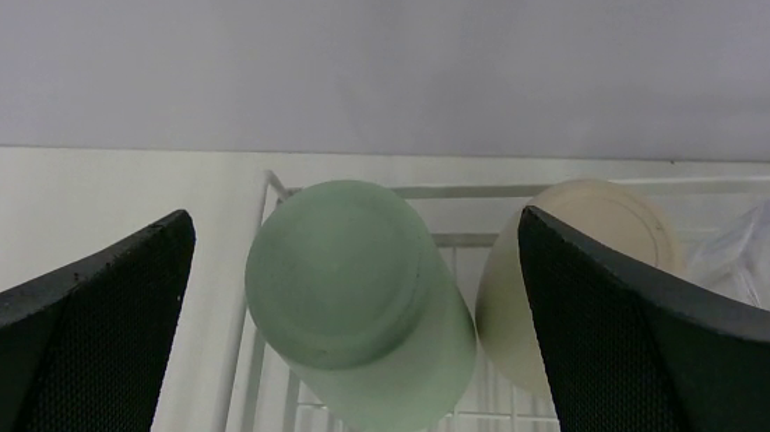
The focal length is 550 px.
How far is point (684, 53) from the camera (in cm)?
26.0
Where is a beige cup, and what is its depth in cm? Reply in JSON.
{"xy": [605, 211], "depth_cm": 18.5}
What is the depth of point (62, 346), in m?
0.086
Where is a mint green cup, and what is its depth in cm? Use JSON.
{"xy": [354, 297], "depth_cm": 16.2}
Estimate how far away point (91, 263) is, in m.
0.105
